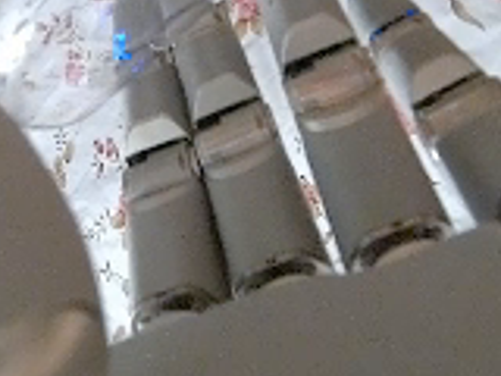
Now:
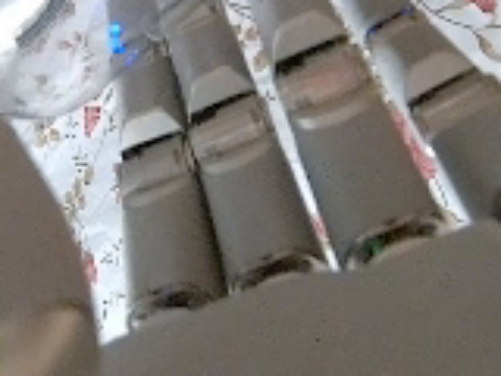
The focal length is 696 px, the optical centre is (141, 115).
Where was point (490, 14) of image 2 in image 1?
out of view
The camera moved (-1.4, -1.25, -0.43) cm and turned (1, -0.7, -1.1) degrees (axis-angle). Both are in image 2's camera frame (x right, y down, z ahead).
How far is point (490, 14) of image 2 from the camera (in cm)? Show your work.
In image 1: out of view, so can't triangulate
Estimated depth ≈ 54.5 cm
